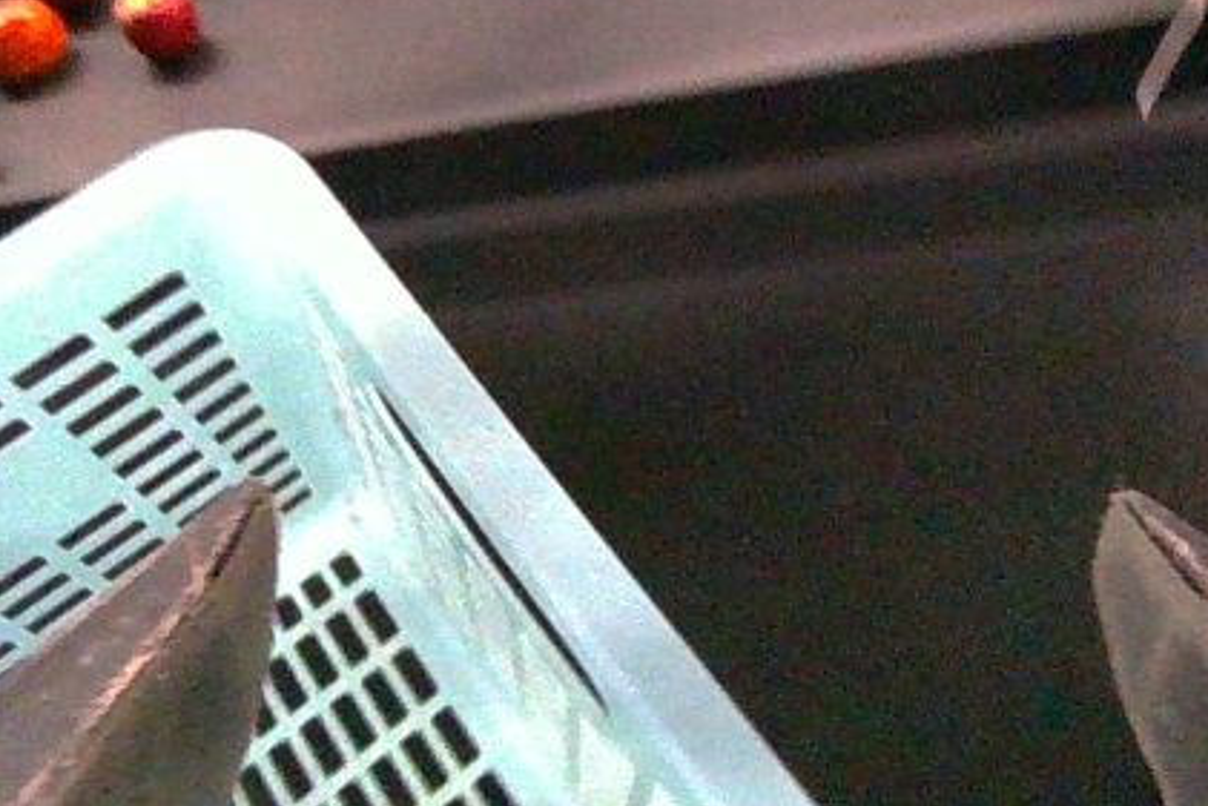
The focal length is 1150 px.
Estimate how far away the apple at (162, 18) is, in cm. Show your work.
Real span: about 6.9 cm
Edges: (128, 36), (194, 2)
Span in the image = sqrt((194 - 128)^2 + (36 - 2)^2) = 74 px
Distance from the camera = focal length * real span / span in the image = 1150 * 6.9 / 74 = 107.2 cm
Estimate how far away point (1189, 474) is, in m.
0.596
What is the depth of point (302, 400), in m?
0.398
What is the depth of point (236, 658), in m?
0.092
